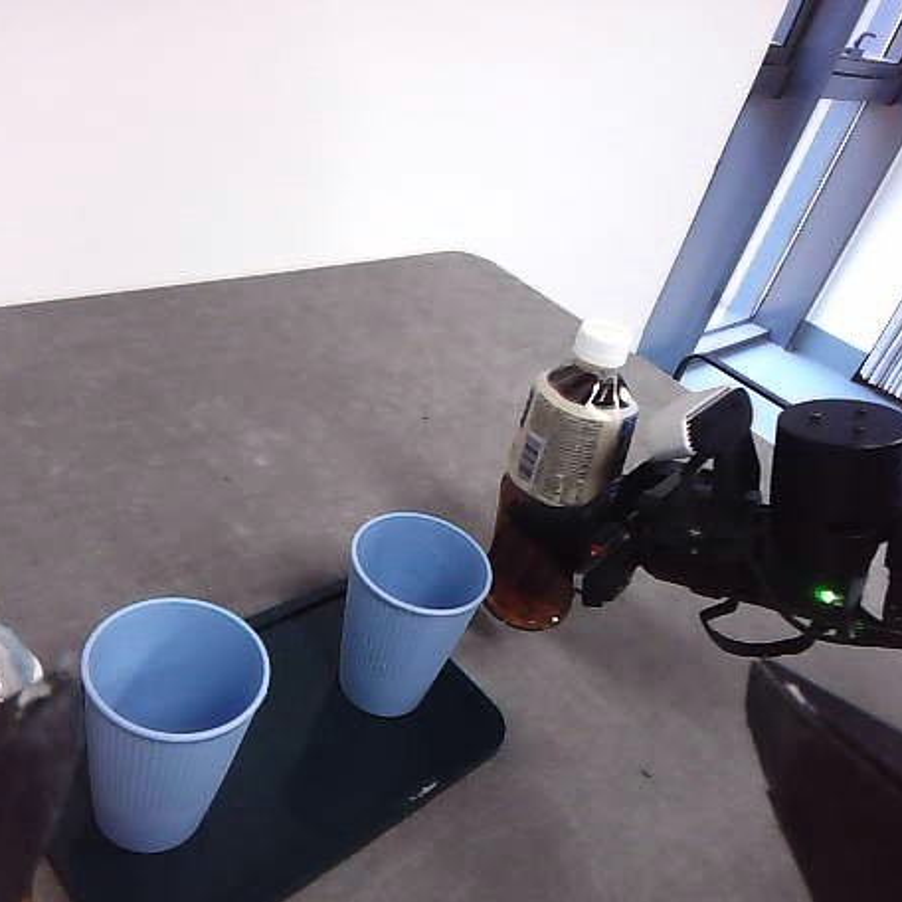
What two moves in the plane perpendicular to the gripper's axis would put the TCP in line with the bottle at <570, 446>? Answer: 8.9 cm right, 9.5 cm down
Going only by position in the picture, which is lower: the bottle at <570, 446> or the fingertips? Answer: the fingertips
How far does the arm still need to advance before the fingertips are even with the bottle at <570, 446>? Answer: 39.0 cm
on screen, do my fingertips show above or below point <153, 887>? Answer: above
